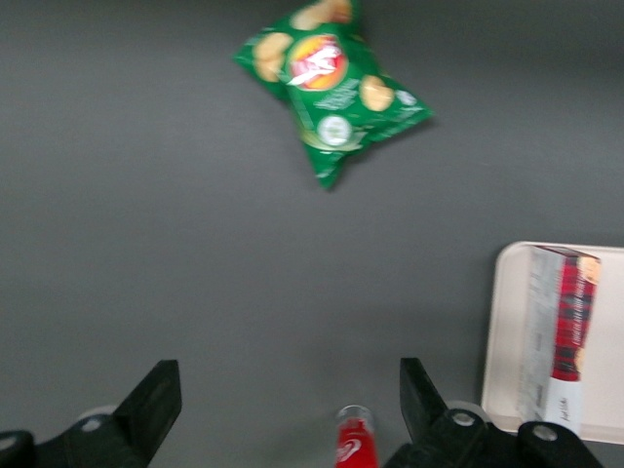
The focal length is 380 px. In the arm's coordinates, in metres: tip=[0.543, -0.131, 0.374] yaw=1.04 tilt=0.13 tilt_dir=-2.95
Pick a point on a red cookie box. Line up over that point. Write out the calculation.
Red cookie box: at (570, 331)
Going straight down, the gripper lands at: (328, 258)
Gap right in the picture ≈ 0.276 m
Gap up in the picture ≈ -0.071 m
Picture right, in the arm's axes = (cos(yaw), sin(yaw)) = (cos(1.04), sin(1.04)) = (0.506, 0.862)
Picture up, in the arm's axes = (-sin(yaw), cos(yaw)) = (-0.862, 0.506)
Move = gap right · picture right + gap up · picture up = 0.276 · (0.506, 0.862) + (-0.071) · (-0.862, 0.506) = (0.201, 0.202) m
Goal = tip + move = (0.543, -0.131) + (0.201, 0.202) = (0.744, 0.071) m
Distance to move = √(0.201² + 0.202²) = 0.285 m
Lined up before moving (within 0.02 m)? 0.285 ≥ 0.02, so no
